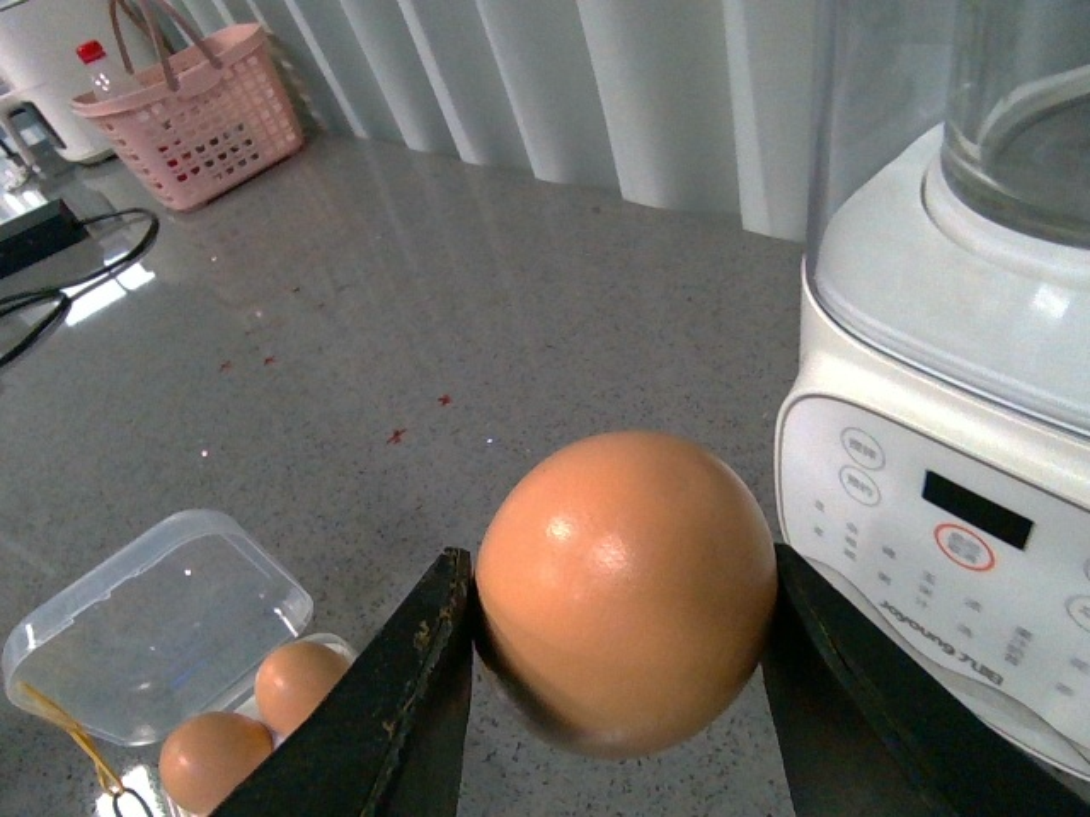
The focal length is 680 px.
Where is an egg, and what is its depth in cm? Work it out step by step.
Location: (625, 562)
Edges: (625, 431), (625, 756)
Size in the image = 756 − 431 = 325 px
Physical size ≈ 4.2 cm
Distance = focal length × physical size / size in the image = 680 × 4.2 / 325 = 8.8 cm
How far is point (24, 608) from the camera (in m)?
0.469
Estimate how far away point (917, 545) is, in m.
0.219
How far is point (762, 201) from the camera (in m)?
0.529
